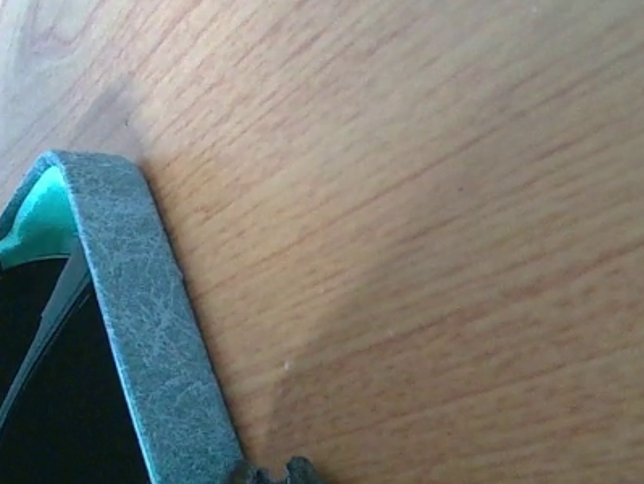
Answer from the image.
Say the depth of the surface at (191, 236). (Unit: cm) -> Around 10.8 cm
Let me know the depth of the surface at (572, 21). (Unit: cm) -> Around 6.3 cm
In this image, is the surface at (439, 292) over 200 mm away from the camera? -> No
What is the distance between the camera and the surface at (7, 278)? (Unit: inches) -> Around 4.4 in
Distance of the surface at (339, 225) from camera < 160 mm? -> Yes
